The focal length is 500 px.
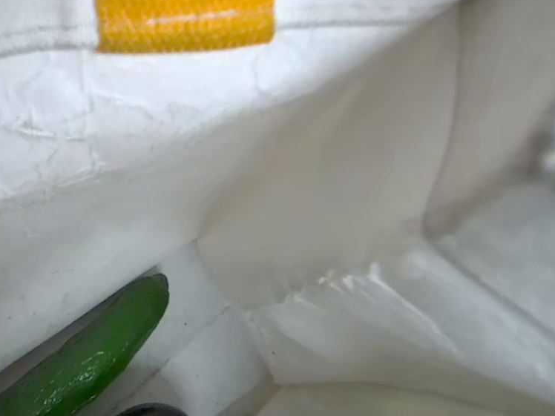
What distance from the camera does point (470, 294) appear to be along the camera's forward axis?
0.395 ft

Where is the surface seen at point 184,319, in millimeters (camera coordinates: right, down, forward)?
(-51, 56, 271)

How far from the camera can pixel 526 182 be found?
0.093 metres

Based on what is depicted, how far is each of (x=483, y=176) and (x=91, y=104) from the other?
0.247 ft

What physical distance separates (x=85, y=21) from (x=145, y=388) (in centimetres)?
20.1

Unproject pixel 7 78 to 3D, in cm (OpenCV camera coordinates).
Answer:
(-5.3, -2.4, 8.8)

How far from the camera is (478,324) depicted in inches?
5.03

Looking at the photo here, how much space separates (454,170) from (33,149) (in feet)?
0.285

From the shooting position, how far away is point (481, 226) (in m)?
0.104

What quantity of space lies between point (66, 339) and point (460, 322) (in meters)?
0.166

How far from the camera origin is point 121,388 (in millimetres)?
245

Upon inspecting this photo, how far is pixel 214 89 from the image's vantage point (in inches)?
4.48

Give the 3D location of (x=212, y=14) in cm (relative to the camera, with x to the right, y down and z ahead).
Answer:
(-1.3, -3.7, 10.1)

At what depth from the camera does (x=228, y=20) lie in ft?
0.340

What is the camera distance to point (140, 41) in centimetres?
9.7

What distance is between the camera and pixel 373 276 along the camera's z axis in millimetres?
133

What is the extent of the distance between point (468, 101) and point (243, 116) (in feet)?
0.152
